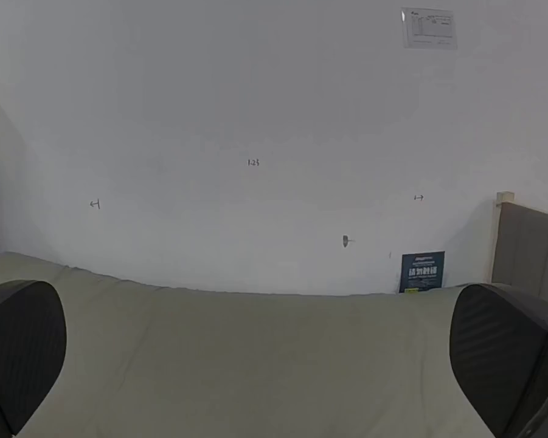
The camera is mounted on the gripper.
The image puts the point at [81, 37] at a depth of 1142 millimeters.
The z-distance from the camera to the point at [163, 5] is 1101 millimeters.
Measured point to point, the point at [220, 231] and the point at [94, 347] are 623 millimeters apart.
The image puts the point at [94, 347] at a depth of 791 millimeters.
